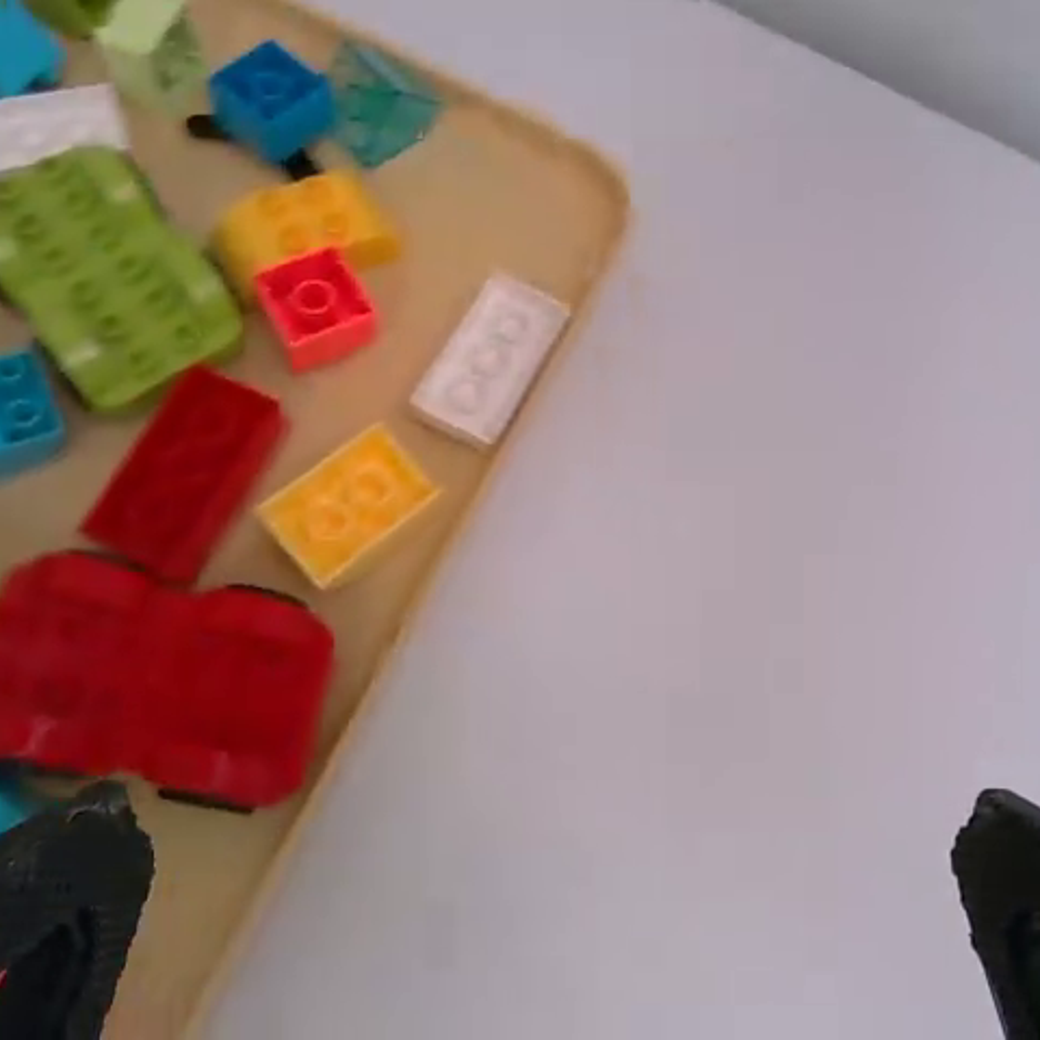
<question>If a crop mistakenly cut the rounded yellow block at <306, 224> out of the photo, which half was kept, left or right?
(A) left
(B) right</question>
<answer>(B) right</answer>
<question>Relative to the rounded yellow block at <306, 224>, is the camera's pointing error a leftward one?
(A) yes
(B) no</question>
<answer>(B) no</answer>
<question>Which side of the studded yellow brick at <347, 503> do I nudge, left or right, so it ends up closer to the middle of the image?
(A) left
(B) right</question>
<answer>(A) left</answer>
